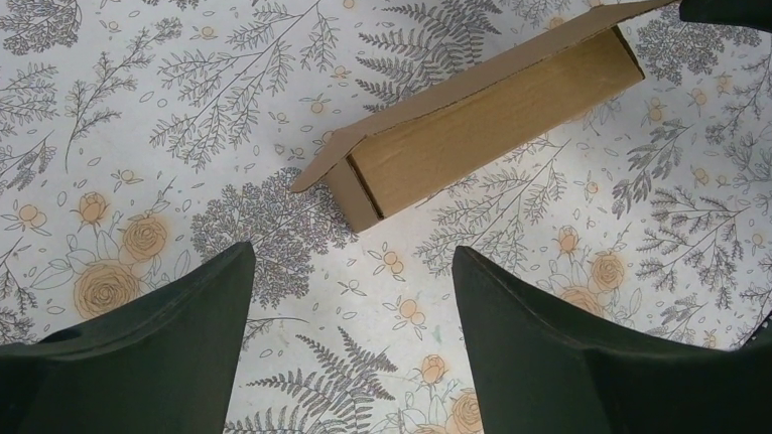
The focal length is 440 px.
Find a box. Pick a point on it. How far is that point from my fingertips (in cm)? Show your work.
Where the fingertips would meet: pixel (355, 251), depth ~ 14.9 cm
Box: pixel (396, 156), depth ~ 22.1 cm
Forward = object depth - fingertip depth = 22.1 - 14.9 = 7.2 cm
Right of the fingertips ~ 2.0 cm
Down from the fingertips ~ -3.9 cm
Distance = sqrt(forward**2 + right**2 + down**2) = sqrt(7.2**2 + 2.0**2 + (-3.9)**2) = 8.4 cm
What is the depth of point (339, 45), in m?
0.325
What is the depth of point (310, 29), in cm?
32.4
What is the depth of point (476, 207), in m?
0.319
